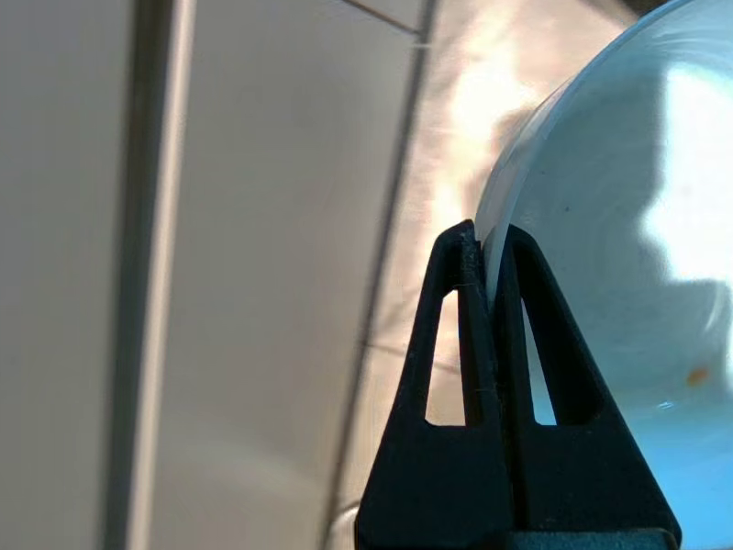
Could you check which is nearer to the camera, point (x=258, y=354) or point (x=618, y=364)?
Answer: point (x=618, y=364)
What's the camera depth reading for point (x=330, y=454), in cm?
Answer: 62.2 cm
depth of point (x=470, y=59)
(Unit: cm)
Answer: 61.9 cm
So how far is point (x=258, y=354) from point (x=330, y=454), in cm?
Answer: 24.3 cm
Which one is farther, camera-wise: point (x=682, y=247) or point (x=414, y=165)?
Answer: point (x=414, y=165)
